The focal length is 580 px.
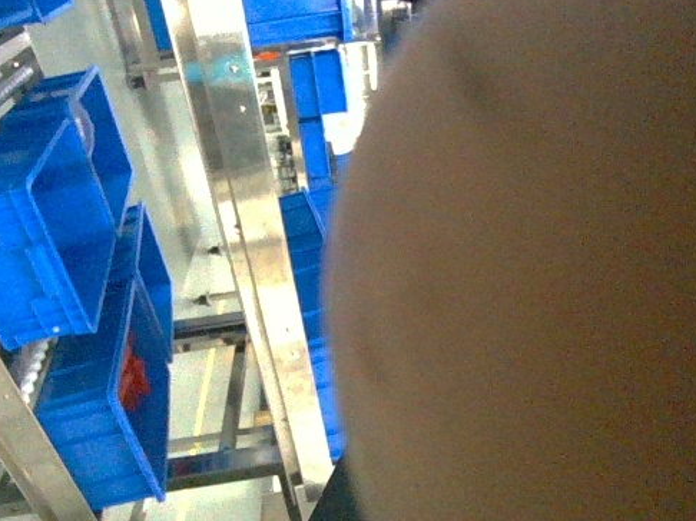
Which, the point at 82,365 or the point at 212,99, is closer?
the point at 212,99

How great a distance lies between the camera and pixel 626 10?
5.0 cm

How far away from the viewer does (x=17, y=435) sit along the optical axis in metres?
1.128

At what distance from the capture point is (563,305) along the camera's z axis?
0.158ft

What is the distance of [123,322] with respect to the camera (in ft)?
4.521

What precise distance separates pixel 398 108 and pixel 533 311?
0.028 metres

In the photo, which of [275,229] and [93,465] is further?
[93,465]

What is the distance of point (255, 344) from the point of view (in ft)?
3.537

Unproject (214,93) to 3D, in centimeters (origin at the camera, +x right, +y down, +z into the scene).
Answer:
(-18.8, -23.5, 82.9)

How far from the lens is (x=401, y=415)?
59 mm

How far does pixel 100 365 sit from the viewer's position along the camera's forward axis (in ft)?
4.120

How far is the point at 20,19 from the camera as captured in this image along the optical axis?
45.17 inches

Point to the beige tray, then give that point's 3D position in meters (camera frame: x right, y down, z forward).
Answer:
(590, 285), at (0.020, 0.002, 0.047)

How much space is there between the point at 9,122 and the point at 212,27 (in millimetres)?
748

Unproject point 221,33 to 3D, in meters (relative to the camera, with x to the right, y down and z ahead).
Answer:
(-0.173, -0.311, 0.807)

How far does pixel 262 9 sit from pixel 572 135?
861 mm
